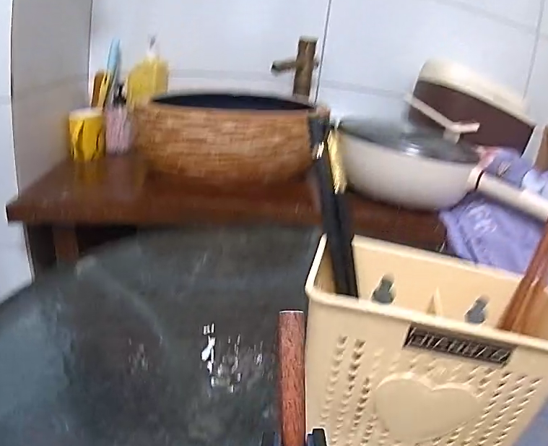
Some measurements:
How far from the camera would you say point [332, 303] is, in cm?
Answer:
19.1 centimeters
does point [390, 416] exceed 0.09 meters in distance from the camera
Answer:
yes
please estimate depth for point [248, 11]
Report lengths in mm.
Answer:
1038 millimeters
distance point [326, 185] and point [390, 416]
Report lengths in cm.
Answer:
12.9 centimeters
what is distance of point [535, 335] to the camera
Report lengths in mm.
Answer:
223 millimeters
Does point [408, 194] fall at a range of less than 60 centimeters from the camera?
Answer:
no
